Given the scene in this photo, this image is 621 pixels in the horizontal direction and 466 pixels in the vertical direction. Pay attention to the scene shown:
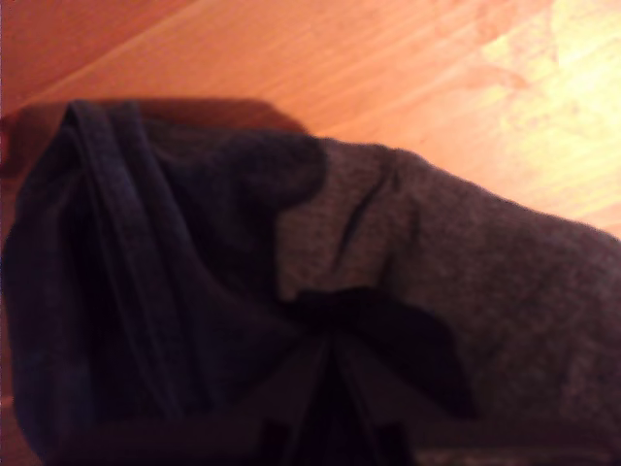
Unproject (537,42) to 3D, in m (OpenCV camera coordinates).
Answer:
(0.054, -0.050, 0.111)

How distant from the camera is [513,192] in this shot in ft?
0.403

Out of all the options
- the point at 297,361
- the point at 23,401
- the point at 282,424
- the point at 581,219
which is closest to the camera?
the point at 282,424

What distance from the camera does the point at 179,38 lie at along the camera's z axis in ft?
0.407

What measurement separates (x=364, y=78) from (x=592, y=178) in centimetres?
6.7

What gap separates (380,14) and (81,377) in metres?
0.141

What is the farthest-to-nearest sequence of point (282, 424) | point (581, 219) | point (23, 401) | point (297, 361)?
point (23, 401)
point (581, 219)
point (297, 361)
point (282, 424)

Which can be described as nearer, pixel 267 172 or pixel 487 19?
pixel 487 19

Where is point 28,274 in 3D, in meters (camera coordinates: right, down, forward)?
(-0.095, 0.010, 0.143)

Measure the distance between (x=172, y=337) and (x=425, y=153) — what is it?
3.53 inches

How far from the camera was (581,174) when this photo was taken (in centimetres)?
11.9

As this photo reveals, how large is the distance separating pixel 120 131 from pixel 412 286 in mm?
99

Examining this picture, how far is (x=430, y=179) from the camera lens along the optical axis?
5.28 inches

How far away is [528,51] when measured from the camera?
0.368ft

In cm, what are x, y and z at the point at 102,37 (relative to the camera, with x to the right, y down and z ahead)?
(-6.4, -6.0, 12.8)

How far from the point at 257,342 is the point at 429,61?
9.1 centimetres

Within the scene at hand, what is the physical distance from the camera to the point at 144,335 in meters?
0.128

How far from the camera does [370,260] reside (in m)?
0.130

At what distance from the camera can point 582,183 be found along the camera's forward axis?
119mm

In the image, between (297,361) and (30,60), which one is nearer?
(297,361)

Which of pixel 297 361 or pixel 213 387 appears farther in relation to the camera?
pixel 213 387

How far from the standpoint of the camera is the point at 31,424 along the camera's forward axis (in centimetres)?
14.5

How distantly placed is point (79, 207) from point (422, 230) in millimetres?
109
